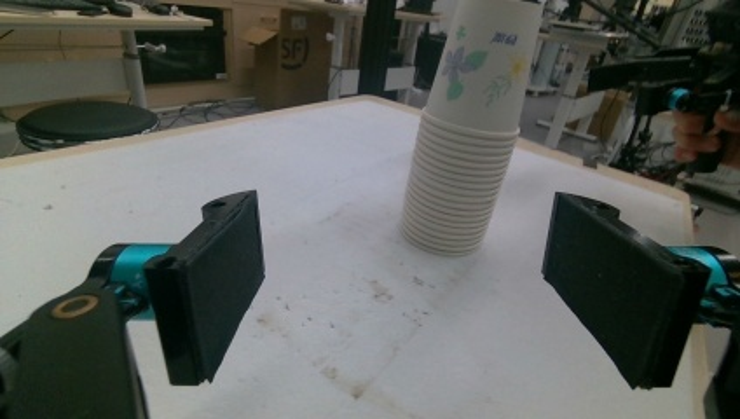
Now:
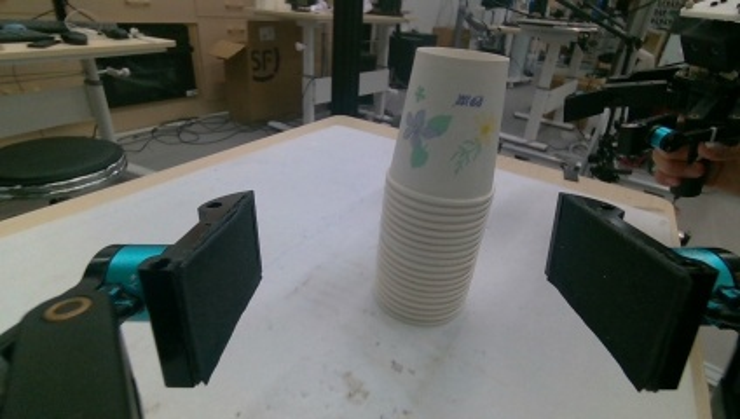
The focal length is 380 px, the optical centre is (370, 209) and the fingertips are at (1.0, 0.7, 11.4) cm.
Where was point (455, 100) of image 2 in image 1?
[492, 37]
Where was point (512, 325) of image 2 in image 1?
[524, 264]
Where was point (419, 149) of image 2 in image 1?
[456, 83]
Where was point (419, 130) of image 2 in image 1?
[457, 65]
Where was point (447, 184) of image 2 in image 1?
[478, 116]
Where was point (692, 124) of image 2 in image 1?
[708, 88]
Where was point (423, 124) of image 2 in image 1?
[461, 60]
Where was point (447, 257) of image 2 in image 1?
[472, 188]
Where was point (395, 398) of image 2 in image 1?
[416, 302]
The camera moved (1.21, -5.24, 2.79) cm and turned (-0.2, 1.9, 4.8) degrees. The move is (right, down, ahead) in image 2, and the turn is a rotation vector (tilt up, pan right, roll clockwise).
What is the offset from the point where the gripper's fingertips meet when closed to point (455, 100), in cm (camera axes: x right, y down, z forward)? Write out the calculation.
Same point in image 1: (492, 37)
Lens distortion: small
Corrected for the turn = (492, 37) rotated by (0.2, -1.9, -4.8) degrees = (464, 28)
Disparity in y = 28 - 100 = -72 px
Pixels from centre = 28 - 209 = -181 px
Depth = (focal length * move down - pixels from centre * move ahead) / disparity = (380 * (-5.24) - (-181) * 2.79) / (-72) = (-1991.2 - (-504.99)) / (-72) = -1486.21 / (-72) = 20.6 cm
Right of the camera = (x - centre x) * depth / focal length = (455 - 370) * 20.6 / 380 = 4.6 cm
Down from the camera = (y - centre y) * depth / focal length = (100 - 209) * 20.6 / 380 = -5.9 cm
Offset = (right, down, depth) - fingertips = (4.6, -5.9, 20.6) - (1.0, 0.7, 11.4) = (3.6, -6.6, 9.2) cm
Between the fingers? no
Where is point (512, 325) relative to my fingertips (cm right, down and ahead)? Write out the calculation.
Same point in image 1: (524, 264)
Lens distortion: small
Corrected for the turn = (524, 264) rotated by (0.2, -1.9, -4.8) degrees = (513, 250)
Disparity in y = 250 - 325 = -75 px
Pixels from centre = 250 - 209 = 41 px
Depth = (focal length * move down - pixels from centre * move ahead) / disparity = (380 * (-5.24) - 41 * 2.79) / (-75) = (-1991.2 - 114.39) / (-75) = -2105.59 / (-75) = 28.1 cm
Right of the camera = (x - centre x) * depth / focal length = (512 - 370) * 28.1 / 380 = 10.5 cm
Down from the camera = (y - centre y) * depth / focal length = (325 - 209) * 28.1 / 380 = 8.6 cm
Offset = (right, down, depth) - fingertips = (10.5, 8.6, 28.1) - (1.0, 0.7, 11.4) = (9.5, 7.9, 16.7) cm
Between the fingers? no
